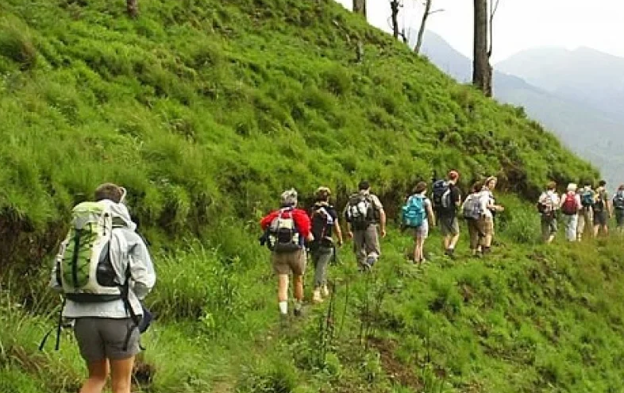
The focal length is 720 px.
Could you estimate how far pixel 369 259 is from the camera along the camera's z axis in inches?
450

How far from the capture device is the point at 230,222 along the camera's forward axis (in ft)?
35.8

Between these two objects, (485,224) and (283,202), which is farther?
(485,224)

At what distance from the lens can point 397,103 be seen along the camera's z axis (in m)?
17.2

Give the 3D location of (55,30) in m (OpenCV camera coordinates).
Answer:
(-4.36, -2.83, 12.54)

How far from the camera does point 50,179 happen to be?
843 centimetres

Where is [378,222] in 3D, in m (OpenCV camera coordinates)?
(1.07, 0.42, 11.54)

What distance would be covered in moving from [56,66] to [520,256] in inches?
364

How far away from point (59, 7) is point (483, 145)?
1031 centimetres

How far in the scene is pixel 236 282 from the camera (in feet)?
31.0

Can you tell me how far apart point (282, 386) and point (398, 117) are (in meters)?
10.6

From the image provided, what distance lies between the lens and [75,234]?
4.94 metres

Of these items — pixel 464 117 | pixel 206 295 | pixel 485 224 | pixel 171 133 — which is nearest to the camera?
pixel 206 295

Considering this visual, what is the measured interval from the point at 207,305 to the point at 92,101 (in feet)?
14.0

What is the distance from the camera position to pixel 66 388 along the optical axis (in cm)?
625

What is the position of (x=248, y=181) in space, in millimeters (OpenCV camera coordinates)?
(-1017, -244, 11652)

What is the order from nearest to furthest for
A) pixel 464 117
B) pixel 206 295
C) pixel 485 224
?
1. pixel 206 295
2. pixel 485 224
3. pixel 464 117

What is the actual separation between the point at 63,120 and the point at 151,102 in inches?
86.3

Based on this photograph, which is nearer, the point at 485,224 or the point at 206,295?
the point at 206,295

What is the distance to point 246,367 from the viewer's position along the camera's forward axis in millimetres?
7206

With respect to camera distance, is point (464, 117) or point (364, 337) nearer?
point (364, 337)

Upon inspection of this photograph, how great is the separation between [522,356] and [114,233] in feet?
26.0

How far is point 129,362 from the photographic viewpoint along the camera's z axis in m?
5.20
